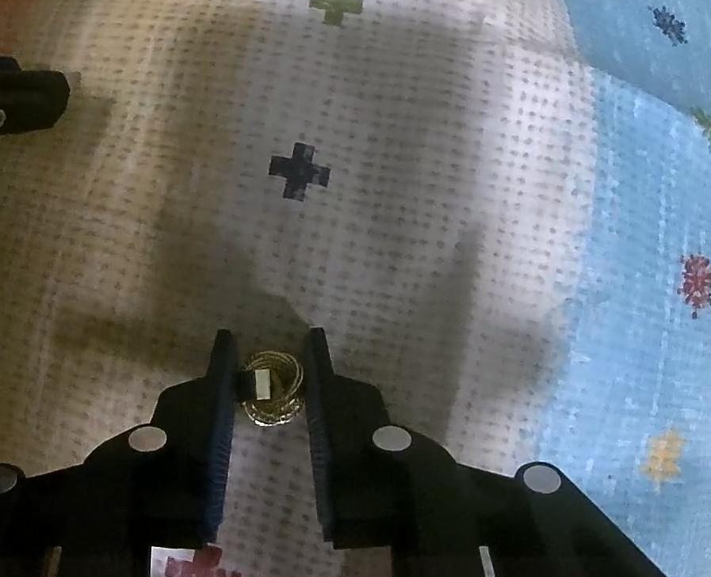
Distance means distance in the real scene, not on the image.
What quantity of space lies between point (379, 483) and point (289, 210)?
0.256 ft

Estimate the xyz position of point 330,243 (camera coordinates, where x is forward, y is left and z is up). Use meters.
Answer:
(0.129, 0.006, 0.012)

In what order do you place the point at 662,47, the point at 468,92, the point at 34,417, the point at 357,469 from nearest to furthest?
the point at 357,469 → the point at 34,417 → the point at 468,92 → the point at 662,47

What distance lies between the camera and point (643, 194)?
137mm

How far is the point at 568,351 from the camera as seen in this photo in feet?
0.427

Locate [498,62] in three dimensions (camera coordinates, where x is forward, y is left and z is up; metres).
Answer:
(0.135, -0.047, 0.068)

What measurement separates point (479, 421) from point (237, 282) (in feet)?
0.243

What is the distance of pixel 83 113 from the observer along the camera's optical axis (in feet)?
0.415

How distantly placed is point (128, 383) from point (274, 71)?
0.099 meters

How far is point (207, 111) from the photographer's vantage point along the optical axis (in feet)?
0.427

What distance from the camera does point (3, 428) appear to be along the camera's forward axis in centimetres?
11.0

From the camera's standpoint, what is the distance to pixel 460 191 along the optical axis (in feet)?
0.435

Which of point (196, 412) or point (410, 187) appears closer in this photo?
point (196, 412)

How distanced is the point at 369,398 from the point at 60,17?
161 mm

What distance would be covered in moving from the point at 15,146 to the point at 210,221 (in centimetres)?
7.3

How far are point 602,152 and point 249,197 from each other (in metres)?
0.107

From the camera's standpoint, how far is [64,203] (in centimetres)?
12.2

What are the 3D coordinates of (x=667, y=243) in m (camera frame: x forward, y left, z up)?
(0.138, -0.105, 0.011)

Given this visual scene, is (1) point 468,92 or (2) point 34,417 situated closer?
(2) point 34,417

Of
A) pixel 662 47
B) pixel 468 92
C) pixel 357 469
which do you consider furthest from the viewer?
pixel 662 47

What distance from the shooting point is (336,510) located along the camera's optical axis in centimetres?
7.0

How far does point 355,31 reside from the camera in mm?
136
